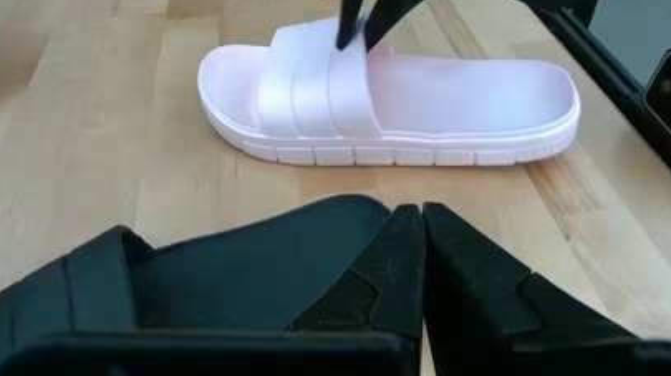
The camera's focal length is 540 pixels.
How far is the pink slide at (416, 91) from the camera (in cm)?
34.8
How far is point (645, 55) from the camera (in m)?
2.021
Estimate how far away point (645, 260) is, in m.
0.290
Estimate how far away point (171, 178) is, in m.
0.335
